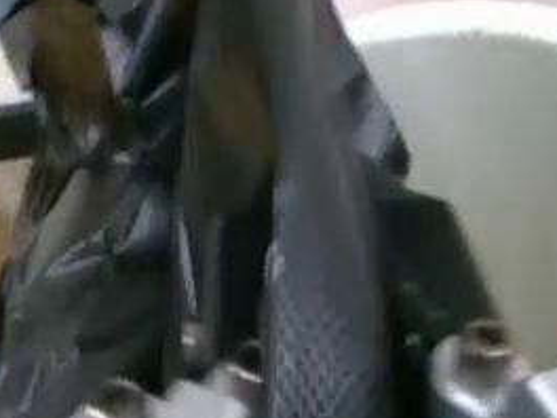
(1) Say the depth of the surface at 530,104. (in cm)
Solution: 26.6 centimetres
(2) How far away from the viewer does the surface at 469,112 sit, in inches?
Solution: 10.8 inches
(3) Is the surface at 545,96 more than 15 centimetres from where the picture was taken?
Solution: yep
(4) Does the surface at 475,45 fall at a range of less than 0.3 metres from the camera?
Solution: yep
